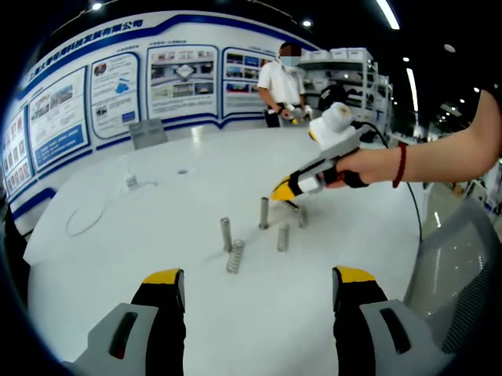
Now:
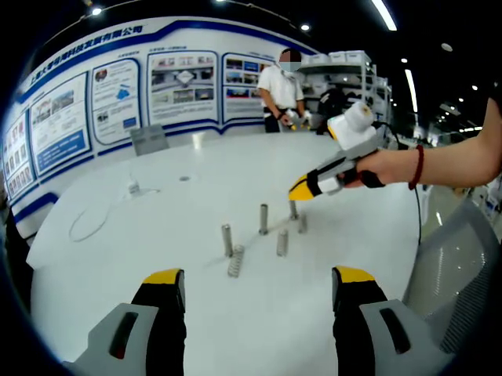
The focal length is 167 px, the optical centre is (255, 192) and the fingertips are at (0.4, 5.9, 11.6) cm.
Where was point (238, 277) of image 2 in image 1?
[238, 273]
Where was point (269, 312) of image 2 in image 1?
[269, 310]
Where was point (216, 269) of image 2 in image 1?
[215, 264]
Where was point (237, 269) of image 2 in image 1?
[236, 264]
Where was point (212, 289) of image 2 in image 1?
[211, 285]
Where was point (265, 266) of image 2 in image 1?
[265, 262]
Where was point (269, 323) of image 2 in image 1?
[269, 321]
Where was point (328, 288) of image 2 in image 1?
[328, 287]
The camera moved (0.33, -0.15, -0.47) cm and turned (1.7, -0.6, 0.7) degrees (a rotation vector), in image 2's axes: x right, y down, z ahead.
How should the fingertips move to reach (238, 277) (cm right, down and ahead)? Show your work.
In image 1: (238, 273)
Lens distortion: small
With the camera's turn undone = (238, 273) rotated by (-1.7, 0.6, -0.7) degrees = (241, 279)
Parallax in x = 241 - 238 = 3 px, too small to triangulate
Depth by eye: about 20.8 cm
Right of the camera: about -2.3 cm
Down from the camera: about 11.8 cm
Offset = (right, down, depth) - fingertips = (-2.3, 11.8, 20.8) - (0.4, 5.9, 11.6) = (-2.7, 5.9, 9.2) cm
Between the fingers? no
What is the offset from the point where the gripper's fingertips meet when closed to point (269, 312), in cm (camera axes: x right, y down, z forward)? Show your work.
In image 1: (269, 310)
Lens distortion: too large to triangulate
Depth by eye: about 15.9 cm
Right of the camera: about 1.7 cm
Down from the camera: about 14.3 cm
Offset = (right, down, depth) - fingertips = (1.7, 14.3, 15.9) - (0.4, 5.9, 11.6) = (1.3, 8.4, 4.3) cm
Between the fingers? no
